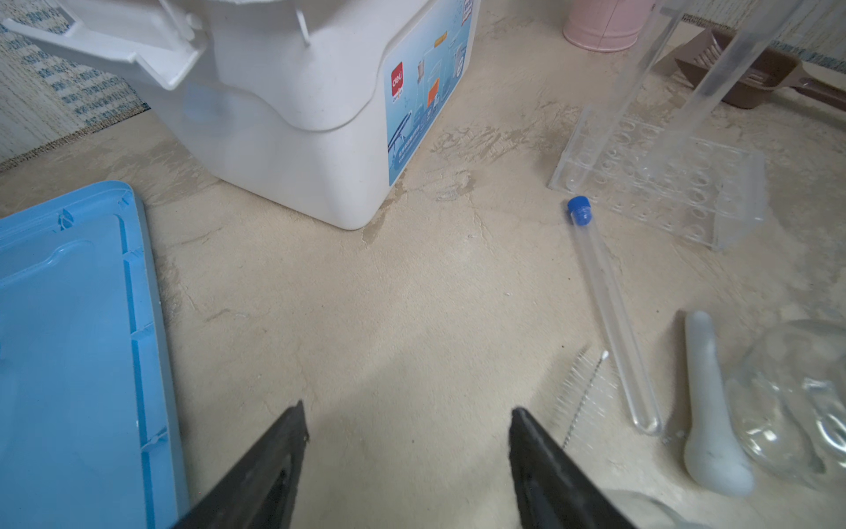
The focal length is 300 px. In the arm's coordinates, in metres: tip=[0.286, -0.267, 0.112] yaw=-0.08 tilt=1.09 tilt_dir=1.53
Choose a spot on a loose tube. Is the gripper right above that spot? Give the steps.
Loose tube: at (613, 321)
Spot straight below the gripper: (415, 451)
Offset right in the image ≈ 0.135 m
Offset up in the image ≈ 0.068 m
Image right, in the arm's axes = (cos(yaw), sin(yaw)) = (cos(-0.08), sin(-0.08)) = (0.997, -0.080)
Image up, in the arm's axes = (-sin(yaw), cos(yaw)) = (0.080, 0.997)
Move = offset right × image right + offset up × image up = 0.135 × (0.997, -0.080) + 0.068 × (0.080, 0.997) = (0.140, 0.057) m
New position = tip + move = (0.286, -0.267) + (0.140, 0.057) = (0.426, -0.210) m
Length of the move = √(0.140² + 0.057²) = 0.151 m
Lined up (within 0.02 m)? 0.151 ≥ 0.02, so no
